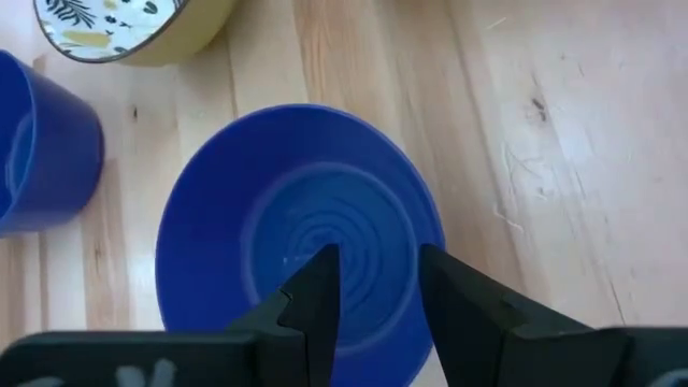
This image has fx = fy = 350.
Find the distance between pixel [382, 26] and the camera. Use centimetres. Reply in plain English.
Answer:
The z-distance from the camera to pixel [382, 26] is 17.2 centimetres.
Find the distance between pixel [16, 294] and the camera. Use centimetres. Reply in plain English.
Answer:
The z-distance from the camera to pixel [16, 294] is 24.5 centimetres.
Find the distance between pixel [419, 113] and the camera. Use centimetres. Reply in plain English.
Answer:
The z-distance from the camera to pixel [419, 113] is 16.1 centimetres.
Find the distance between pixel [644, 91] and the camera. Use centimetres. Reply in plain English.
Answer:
The z-distance from the camera to pixel [644, 91] is 13.2 centimetres.
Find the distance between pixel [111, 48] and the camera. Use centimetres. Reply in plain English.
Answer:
The z-distance from the camera to pixel [111, 48] is 18.8 centimetres.
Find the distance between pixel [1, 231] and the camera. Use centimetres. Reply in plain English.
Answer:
The z-distance from the camera to pixel [1, 231] is 19.5 centimetres.
